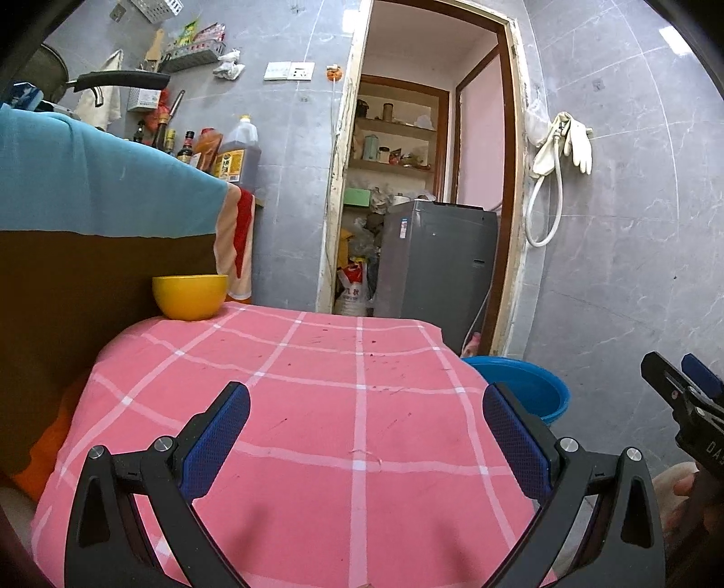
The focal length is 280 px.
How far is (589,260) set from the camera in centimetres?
69.5

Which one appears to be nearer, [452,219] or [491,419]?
[491,419]

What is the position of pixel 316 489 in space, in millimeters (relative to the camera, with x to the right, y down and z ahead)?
(-31, 121, 152)

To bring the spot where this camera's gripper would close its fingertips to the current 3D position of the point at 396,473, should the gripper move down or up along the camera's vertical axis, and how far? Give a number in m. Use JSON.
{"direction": "down", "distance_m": 0.086}

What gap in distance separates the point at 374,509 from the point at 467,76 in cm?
246.9

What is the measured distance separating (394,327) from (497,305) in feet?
2.511

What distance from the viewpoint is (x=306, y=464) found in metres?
0.171

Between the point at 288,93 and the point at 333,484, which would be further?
the point at 288,93

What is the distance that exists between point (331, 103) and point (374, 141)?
1.391m

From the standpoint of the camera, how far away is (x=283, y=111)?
2.420 ft

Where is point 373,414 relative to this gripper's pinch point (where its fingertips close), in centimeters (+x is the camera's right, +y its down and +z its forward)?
(0.9, 6.1, 10.1)

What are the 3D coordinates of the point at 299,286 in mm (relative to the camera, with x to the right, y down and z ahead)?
(-209, -62, 894)

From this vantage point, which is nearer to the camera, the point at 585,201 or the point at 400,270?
the point at 585,201

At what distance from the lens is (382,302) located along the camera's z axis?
5.403ft

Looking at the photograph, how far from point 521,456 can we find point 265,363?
28.4 cm

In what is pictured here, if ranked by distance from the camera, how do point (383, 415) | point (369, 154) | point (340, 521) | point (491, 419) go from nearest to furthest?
point (491, 419)
point (340, 521)
point (383, 415)
point (369, 154)

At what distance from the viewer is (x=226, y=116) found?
28.06 inches

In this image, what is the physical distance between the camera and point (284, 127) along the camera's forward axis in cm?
75.5

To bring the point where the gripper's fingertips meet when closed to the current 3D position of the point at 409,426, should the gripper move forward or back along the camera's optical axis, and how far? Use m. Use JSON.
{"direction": "forward", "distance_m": 0.090}

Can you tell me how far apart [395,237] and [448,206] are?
0.344 meters

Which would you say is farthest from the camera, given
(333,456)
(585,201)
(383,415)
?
(585,201)

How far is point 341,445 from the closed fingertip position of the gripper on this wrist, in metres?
0.098

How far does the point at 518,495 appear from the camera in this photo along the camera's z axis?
0.523ft

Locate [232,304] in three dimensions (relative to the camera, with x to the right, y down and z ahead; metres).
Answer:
(-0.251, -0.002, 0.492)

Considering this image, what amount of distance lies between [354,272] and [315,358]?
150.6 cm

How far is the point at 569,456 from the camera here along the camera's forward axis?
5.6cm

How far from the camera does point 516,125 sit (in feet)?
2.801
